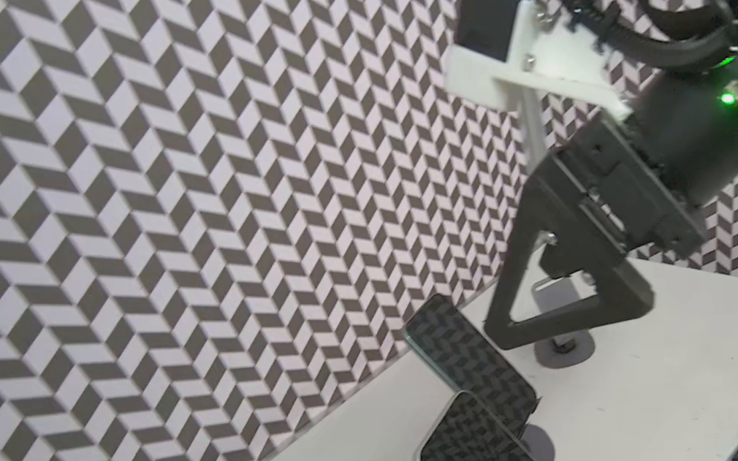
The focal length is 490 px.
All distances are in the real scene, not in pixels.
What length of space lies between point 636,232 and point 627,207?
0.010m

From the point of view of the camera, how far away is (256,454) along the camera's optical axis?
665mm

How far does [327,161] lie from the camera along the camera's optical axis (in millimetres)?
687

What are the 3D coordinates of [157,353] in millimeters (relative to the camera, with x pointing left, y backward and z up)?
(202, -603, -124)

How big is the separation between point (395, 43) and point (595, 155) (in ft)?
1.909

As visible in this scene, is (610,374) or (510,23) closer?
(510,23)

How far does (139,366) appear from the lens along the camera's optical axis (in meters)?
0.595

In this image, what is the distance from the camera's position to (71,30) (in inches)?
21.64

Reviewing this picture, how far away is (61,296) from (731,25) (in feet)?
1.881

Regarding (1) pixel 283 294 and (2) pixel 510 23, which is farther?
(1) pixel 283 294

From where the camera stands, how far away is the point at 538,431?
0.495 metres

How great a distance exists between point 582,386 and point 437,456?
0.944 feet

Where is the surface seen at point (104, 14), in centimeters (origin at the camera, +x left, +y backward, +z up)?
(20.6, -56.0, 16.7)

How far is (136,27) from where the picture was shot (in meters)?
0.573

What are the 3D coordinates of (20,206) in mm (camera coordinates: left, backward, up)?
(266, -543, 10)

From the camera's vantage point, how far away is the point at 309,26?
0.661 m

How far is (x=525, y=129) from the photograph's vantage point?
34.13 inches

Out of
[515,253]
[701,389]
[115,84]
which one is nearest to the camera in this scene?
[515,253]

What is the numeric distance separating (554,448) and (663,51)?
16.11 inches

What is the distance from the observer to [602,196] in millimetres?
180

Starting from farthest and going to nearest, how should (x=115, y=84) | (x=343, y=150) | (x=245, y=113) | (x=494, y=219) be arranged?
(x=494, y=219) → (x=343, y=150) → (x=245, y=113) → (x=115, y=84)

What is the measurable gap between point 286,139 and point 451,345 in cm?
31.9

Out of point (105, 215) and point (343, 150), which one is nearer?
point (105, 215)
